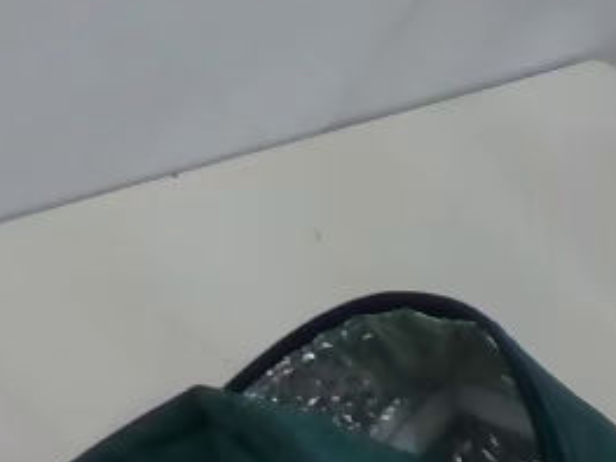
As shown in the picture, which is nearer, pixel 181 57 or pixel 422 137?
pixel 181 57

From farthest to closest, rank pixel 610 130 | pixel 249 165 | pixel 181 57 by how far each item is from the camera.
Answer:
pixel 610 130, pixel 249 165, pixel 181 57

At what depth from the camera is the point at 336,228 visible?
607 mm

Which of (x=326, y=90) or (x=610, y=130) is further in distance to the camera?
(x=610, y=130)

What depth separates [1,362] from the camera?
1.513 ft

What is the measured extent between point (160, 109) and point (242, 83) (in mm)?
44

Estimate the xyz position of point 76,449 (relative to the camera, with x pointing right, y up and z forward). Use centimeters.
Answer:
(-7.4, -7.0, 45.3)

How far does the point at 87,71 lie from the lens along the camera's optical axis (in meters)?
0.462

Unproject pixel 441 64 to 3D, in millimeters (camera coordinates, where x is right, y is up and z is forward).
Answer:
(63, 79, 687)

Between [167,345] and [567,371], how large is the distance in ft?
0.653

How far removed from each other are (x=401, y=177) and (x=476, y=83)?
109 mm

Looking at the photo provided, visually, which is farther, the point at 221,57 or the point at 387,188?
the point at 387,188

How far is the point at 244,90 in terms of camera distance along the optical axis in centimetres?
55.6

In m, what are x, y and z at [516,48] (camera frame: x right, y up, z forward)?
(0.106, 0.093, 0.742)

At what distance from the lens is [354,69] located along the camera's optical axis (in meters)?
0.618

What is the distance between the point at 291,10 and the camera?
0.529 m

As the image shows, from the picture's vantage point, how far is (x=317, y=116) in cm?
63.1

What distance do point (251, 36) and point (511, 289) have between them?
0.629 ft

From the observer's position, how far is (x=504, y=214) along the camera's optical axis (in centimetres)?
68.4

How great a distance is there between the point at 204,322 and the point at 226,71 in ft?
0.308

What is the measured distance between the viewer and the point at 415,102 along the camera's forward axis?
0.704 m

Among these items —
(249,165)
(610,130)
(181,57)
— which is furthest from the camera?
(610,130)

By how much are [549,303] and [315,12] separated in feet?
0.622
